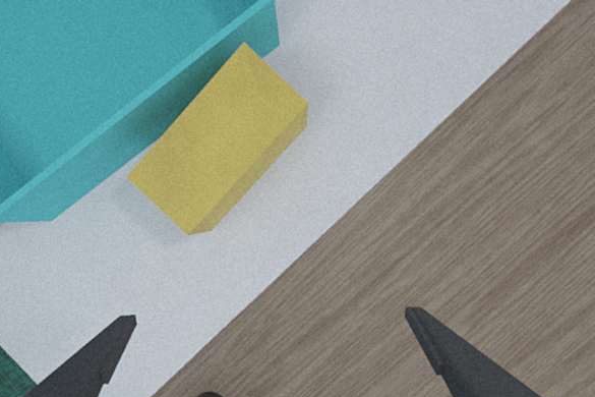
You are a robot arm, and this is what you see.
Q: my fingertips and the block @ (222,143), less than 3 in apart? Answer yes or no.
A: No.
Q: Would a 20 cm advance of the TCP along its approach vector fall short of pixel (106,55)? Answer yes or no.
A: Yes.
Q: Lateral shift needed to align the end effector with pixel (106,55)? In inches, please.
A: left: 5.7
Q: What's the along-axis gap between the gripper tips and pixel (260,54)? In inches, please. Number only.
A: 10.2
